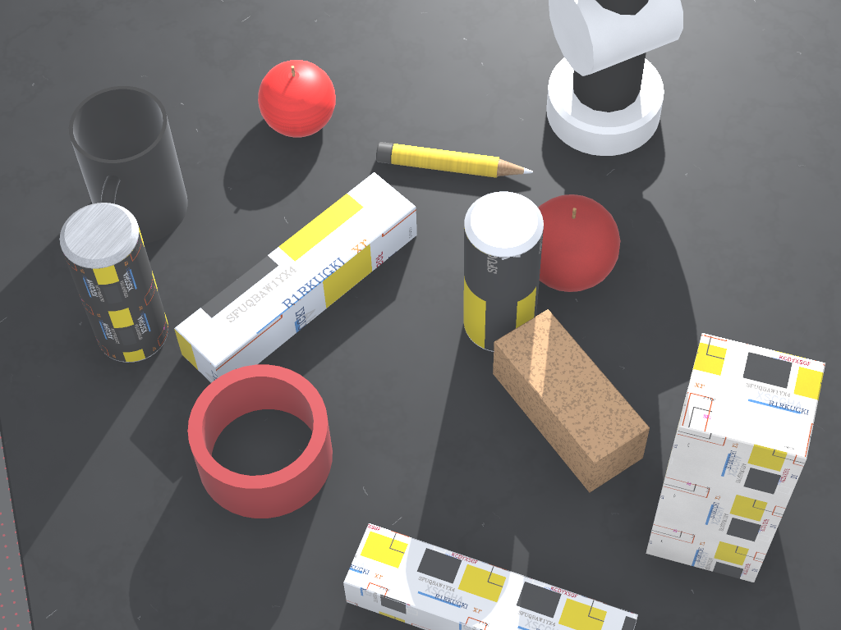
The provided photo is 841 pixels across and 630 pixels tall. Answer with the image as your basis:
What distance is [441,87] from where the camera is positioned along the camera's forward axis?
1.280 meters

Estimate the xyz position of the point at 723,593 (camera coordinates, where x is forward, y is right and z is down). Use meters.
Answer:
(1.048, 0.202, 0.186)

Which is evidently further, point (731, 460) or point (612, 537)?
point (612, 537)

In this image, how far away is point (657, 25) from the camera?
1.141m

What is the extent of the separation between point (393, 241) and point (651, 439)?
24.4 centimetres

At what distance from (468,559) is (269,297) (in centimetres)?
24.6

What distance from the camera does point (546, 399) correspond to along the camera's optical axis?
3.521 ft

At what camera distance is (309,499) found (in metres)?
1.088

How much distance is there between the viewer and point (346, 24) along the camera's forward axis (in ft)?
4.325

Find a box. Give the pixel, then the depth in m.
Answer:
(298, 280), 1.139 m

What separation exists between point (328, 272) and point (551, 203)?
0.170 m

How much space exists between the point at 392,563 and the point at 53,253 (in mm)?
380

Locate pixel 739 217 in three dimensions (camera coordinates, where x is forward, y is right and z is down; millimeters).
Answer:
(1207, 245, -75)

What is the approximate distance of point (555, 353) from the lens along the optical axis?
3.583 feet

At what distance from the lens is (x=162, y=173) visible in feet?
3.781

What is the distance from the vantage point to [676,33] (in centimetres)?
115.6

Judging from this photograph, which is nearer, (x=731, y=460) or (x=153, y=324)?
(x=731, y=460)

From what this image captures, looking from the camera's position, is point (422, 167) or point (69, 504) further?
point (422, 167)
